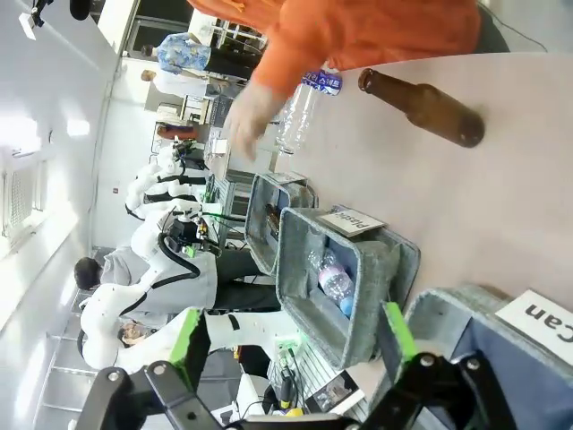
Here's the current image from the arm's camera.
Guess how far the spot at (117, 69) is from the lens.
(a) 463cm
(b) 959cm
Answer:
a
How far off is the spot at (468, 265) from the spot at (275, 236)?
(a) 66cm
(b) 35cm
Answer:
a
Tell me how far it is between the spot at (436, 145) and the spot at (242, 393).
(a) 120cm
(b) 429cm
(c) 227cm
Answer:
a
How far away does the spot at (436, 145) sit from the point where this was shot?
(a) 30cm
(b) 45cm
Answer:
b
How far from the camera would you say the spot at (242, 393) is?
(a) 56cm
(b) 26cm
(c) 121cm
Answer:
c
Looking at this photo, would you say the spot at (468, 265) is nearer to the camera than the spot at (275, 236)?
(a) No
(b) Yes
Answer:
b
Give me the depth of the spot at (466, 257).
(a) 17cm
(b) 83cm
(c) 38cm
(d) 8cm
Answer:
c
